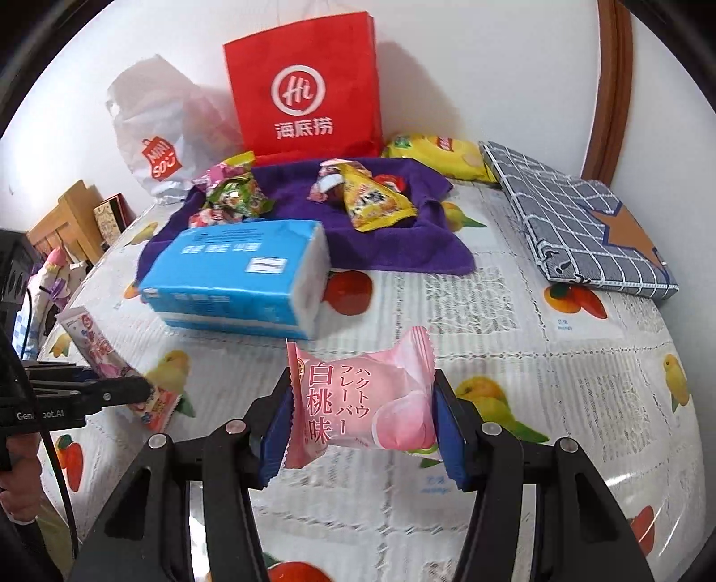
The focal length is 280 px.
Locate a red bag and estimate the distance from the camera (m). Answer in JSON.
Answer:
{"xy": [304, 90], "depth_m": 0.305}

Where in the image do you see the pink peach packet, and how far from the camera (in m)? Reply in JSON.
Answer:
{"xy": [363, 408], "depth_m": 0.092}

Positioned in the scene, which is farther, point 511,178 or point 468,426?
point 511,178

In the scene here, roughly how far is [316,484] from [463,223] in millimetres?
296

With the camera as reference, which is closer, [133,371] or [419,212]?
[133,371]

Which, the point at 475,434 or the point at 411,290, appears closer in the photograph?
the point at 475,434

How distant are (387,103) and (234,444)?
0.536 m

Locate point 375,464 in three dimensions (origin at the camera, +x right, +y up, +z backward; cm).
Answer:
(0.7, -9.2, -14.1)

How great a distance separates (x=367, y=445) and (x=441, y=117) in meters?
0.530

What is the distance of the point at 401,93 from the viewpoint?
1.273 feet

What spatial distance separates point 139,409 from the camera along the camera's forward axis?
152mm

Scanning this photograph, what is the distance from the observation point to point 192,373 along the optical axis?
0.188 metres

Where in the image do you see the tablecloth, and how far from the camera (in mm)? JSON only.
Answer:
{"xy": [537, 358], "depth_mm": 179}

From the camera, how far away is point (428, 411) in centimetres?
9.2

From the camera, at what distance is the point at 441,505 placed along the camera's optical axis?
119 millimetres

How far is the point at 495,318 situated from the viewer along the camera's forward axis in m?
0.207

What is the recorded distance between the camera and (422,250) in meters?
0.240

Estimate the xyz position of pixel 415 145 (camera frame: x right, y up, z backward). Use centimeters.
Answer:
(8.3, 25.3, -38.3)

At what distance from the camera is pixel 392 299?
0.754 feet

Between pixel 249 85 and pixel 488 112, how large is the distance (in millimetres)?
417
